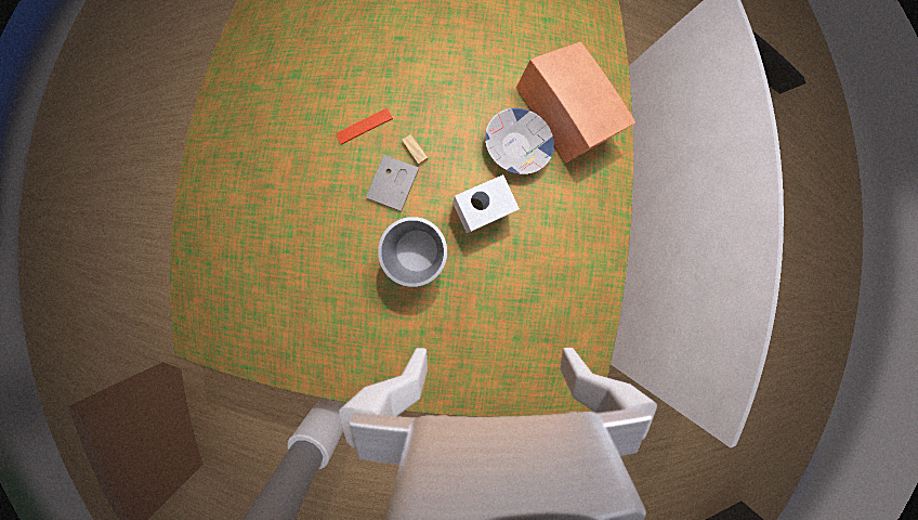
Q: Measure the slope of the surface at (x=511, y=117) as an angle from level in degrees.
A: 44
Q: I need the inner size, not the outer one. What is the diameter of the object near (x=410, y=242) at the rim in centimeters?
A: 8.4
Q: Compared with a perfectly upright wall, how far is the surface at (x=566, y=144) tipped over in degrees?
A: 0
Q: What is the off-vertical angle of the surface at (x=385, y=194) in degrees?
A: 90
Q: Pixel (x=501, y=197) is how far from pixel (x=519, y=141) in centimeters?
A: 13.8
